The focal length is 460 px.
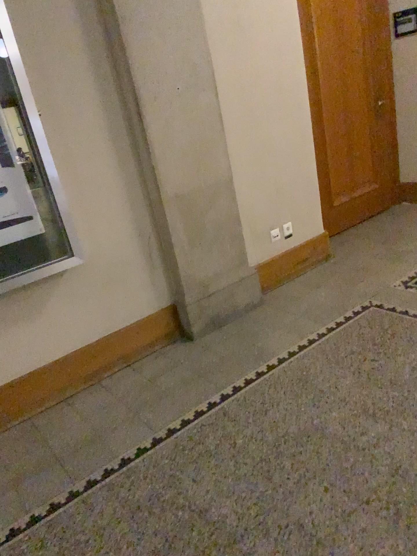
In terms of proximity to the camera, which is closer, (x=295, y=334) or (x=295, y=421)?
(x=295, y=421)

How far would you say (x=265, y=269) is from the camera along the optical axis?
3318mm

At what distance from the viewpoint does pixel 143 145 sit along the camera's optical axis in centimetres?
258

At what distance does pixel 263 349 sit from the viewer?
2.63m

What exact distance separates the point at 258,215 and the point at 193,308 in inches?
33.1

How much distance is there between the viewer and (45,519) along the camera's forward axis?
1777mm

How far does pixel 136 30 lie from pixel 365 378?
2081 millimetres

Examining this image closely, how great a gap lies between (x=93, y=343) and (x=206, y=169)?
1.22m

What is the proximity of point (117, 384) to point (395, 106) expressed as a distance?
12.0ft

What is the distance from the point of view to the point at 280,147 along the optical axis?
3.23 m

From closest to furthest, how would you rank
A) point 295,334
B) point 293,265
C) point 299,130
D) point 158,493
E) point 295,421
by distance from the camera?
1. point 158,493
2. point 295,421
3. point 295,334
4. point 299,130
5. point 293,265

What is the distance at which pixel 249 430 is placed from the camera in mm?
2014

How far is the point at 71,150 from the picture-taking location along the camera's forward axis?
7.87ft

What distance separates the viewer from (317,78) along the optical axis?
147 inches

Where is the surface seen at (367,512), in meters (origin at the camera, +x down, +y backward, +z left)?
(0.80, -1.53, -0.53)

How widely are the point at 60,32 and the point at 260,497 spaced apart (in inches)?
89.4

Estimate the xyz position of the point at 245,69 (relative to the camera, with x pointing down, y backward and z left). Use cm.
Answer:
(-130, -294, -24)

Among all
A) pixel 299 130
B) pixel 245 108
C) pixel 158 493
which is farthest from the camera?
pixel 299 130

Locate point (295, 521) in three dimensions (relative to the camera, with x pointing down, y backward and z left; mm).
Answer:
(842, -1553, -297)

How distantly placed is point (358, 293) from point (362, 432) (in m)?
1.36

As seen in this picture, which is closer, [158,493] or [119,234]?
[158,493]

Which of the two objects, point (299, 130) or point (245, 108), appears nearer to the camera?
point (245, 108)

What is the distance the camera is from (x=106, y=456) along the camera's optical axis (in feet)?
6.69
